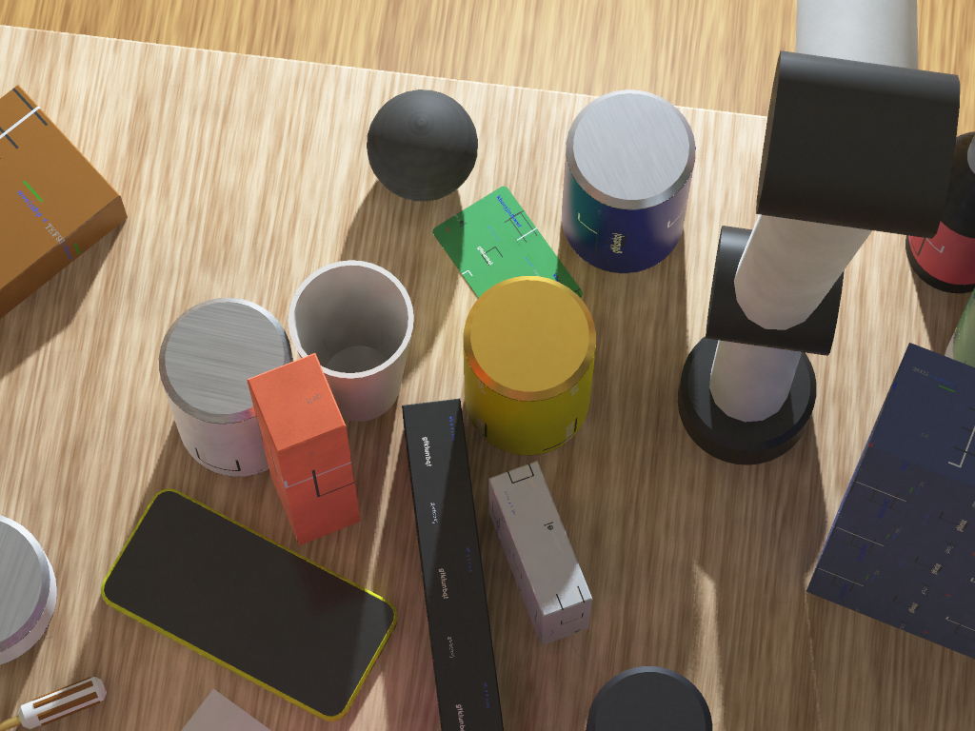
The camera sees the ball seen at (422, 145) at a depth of 1.64 m.
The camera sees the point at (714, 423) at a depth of 1.62 m.
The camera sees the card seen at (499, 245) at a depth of 1.69 m.
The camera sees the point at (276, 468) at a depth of 1.53 m.
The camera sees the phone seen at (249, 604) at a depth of 1.61 m.
